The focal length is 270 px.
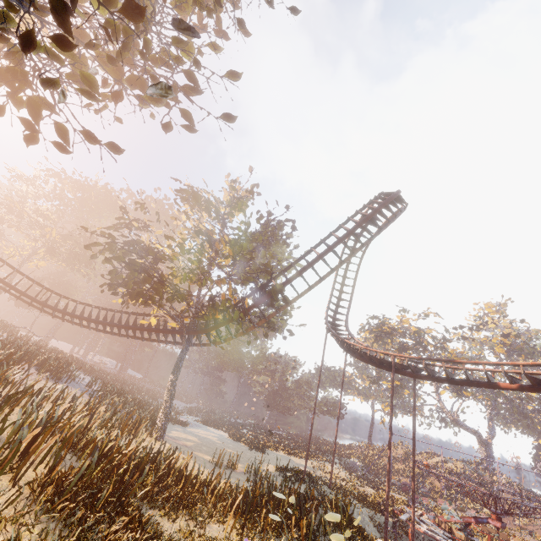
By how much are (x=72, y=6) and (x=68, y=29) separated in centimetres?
29

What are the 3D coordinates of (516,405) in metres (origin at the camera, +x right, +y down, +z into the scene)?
(44.10, 24.13, 48.41)

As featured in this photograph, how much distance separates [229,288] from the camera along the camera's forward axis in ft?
56.0

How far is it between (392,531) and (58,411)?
2081 cm

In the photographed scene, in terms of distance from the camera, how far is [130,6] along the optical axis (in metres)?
3.81

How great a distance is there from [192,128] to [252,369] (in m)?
68.9

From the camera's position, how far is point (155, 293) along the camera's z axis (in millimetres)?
16844

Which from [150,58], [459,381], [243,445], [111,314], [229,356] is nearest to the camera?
[150,58]

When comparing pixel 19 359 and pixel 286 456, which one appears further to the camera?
pixel 286 456

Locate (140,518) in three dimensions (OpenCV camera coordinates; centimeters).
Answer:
(-344, 657, 717)

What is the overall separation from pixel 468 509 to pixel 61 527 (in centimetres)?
4905

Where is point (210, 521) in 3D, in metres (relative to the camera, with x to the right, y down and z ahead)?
(-1.99, 8.40, 9.03)

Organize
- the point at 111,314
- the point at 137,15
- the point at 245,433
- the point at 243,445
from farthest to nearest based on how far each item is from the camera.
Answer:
the point at 111,314 → the point at 245,433 → the point at 243,445 → the point at 137,15

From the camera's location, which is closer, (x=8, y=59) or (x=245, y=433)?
(x=8, y=59)

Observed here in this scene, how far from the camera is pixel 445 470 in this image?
4069 centimetres

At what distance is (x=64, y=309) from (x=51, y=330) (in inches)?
1467

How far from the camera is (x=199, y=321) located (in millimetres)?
20250

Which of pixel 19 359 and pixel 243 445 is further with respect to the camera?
pixel 243 445

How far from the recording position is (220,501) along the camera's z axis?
10844 mm

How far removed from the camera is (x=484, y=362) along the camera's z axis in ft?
43.9

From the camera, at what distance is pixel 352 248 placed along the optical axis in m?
29.3

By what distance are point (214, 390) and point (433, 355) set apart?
53.1 metres

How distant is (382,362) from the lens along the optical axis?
61.4 feet
